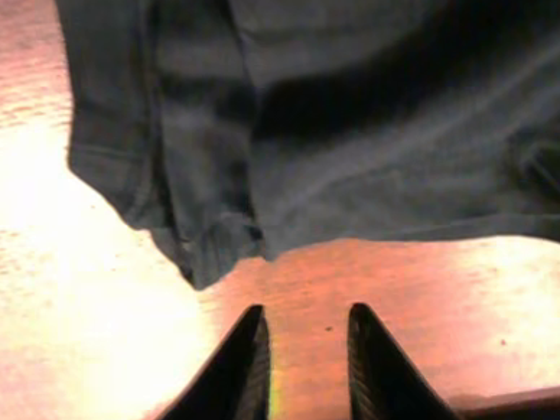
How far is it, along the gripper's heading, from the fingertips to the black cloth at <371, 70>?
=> 4.7 cm
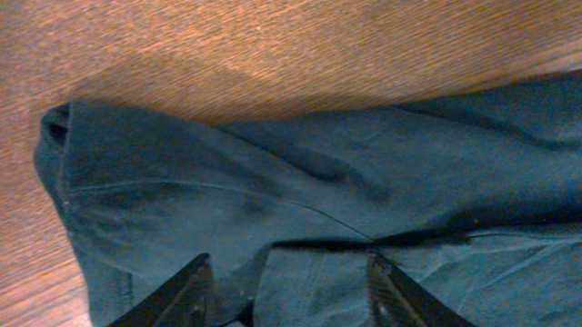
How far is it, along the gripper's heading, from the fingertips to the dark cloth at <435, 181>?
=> 5.1 cm
